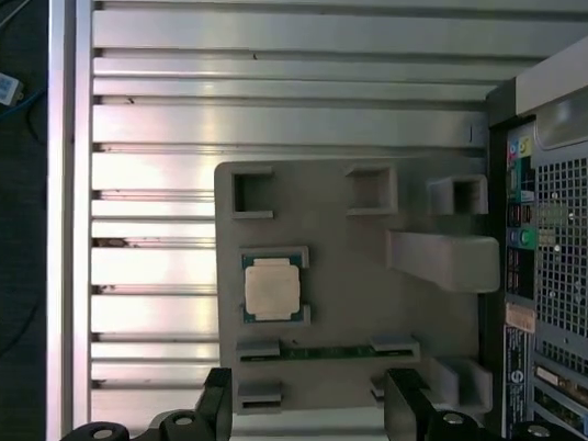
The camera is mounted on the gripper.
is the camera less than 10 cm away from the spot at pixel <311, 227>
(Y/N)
N
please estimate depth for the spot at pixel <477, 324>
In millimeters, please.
approx. 370 mm
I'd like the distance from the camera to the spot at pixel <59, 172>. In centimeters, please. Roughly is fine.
approx. 35 cm
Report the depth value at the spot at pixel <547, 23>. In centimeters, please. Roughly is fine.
approx. 38 cm
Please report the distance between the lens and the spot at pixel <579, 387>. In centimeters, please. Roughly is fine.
approx. 27 cm
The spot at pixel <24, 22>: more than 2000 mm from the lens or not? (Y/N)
N
